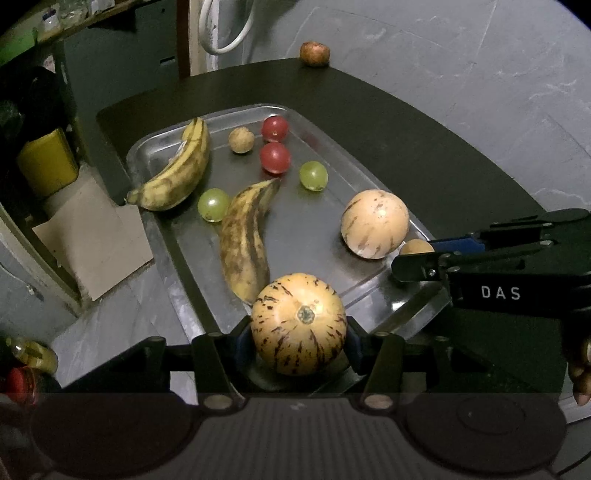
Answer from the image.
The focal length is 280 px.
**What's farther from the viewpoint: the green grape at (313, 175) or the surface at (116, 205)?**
the surface at (116, 205)

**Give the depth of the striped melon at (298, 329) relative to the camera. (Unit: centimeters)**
12.5 centimetres

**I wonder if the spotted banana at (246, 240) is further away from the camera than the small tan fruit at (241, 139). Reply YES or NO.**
NO

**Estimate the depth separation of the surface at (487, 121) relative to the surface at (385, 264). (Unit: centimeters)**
13.9 centimetres

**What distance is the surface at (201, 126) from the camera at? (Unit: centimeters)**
24.2 centimetres

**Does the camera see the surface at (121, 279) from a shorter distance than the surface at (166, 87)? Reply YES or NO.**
NO

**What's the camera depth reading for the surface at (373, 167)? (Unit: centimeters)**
29.4 centimetres

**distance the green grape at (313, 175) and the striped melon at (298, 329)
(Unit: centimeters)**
15.6 centimetres

